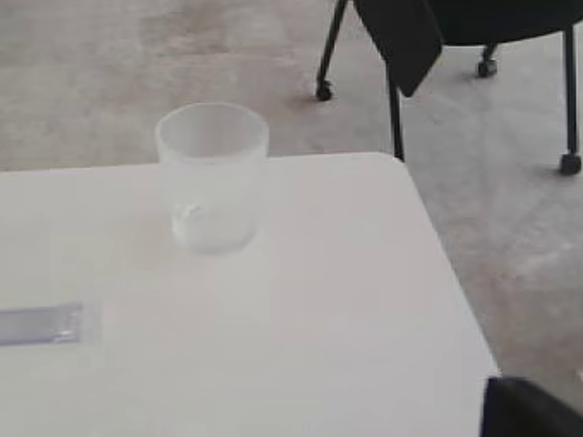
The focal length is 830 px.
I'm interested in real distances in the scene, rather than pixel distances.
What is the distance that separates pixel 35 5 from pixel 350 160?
2496mm

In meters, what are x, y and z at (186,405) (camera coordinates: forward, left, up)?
(0.552, 0.071, -0.125)

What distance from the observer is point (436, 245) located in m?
0.697

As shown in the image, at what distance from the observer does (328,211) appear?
730mm

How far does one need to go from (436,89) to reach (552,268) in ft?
2.691

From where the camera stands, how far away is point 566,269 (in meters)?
1.942

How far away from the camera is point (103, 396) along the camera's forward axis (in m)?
0.554

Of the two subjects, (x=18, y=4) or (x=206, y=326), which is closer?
(x=206, y=326)

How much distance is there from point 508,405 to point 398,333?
20.09 inches

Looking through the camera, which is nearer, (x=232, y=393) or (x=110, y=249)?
(x=232, y=393)

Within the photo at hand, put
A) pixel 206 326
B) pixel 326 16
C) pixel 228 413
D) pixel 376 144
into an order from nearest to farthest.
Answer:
1. pixel 228 413
2. pixel 206 326
3. pixel 376 144
4. pixel 326 16

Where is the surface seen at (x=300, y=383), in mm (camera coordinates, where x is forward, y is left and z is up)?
(573, -7, -113)

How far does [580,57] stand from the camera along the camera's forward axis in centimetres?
275.4

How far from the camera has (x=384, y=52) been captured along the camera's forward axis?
6.475ft

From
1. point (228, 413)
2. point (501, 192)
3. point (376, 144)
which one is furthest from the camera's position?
point (376, 144)

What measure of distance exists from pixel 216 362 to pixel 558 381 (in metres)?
1.245

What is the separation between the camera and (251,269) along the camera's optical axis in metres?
0.664

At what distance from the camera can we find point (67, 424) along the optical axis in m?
0.534

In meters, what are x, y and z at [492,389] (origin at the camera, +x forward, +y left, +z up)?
(0.118, -0.028, -0.024)

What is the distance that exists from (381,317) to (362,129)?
1802 mm

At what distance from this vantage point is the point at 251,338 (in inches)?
23.79

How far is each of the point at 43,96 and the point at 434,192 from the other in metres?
1.192

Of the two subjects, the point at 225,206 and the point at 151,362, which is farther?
the point at 225,206
